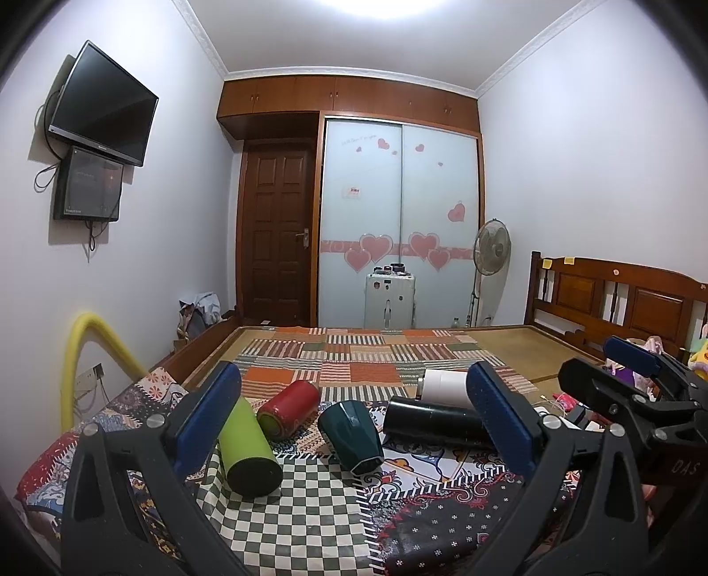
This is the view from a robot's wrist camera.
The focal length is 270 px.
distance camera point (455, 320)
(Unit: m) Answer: 2.447 m.
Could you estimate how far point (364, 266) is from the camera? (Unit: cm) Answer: 234.1 cm.
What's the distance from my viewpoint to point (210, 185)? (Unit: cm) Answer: 216.5 cm.
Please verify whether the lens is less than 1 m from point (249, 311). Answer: No.
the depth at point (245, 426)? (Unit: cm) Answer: 29.1 cm.
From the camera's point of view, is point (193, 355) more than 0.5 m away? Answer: Yes.
